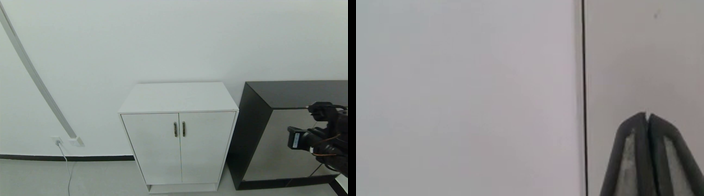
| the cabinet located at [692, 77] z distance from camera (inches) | 18.9 |
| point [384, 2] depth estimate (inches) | 29.8 |
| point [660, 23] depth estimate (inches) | 17.5 |
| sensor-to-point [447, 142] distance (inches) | 36.0 |
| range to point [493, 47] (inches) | 30.7 |
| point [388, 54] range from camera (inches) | 31.9 |
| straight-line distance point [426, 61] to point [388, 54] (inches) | 2.5 |
